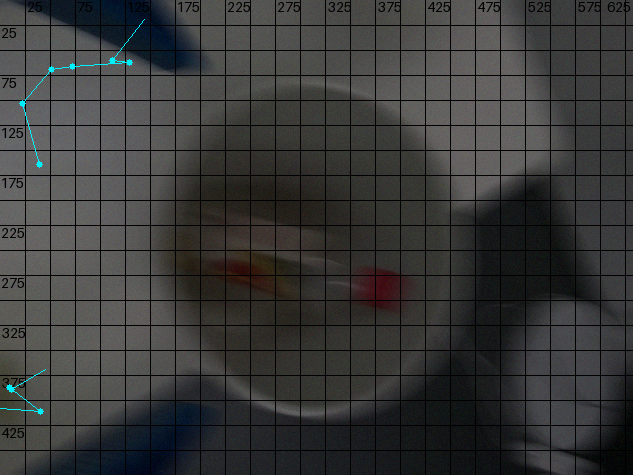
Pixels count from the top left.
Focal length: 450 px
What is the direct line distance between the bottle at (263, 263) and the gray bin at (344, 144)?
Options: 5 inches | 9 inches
5 inches

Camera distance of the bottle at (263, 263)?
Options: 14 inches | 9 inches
14 inches

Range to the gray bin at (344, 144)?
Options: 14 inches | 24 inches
14 inches

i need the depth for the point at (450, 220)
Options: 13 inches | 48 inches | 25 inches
13 inches

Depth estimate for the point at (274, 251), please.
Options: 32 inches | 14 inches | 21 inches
14 inches

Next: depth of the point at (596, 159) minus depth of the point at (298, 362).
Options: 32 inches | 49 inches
49 inches

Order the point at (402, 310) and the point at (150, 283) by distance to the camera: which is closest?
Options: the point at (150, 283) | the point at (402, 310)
the point at (402, 310)

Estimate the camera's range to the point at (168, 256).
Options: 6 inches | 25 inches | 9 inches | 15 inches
9 inches

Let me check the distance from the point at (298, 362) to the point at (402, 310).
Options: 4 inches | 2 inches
4 inches

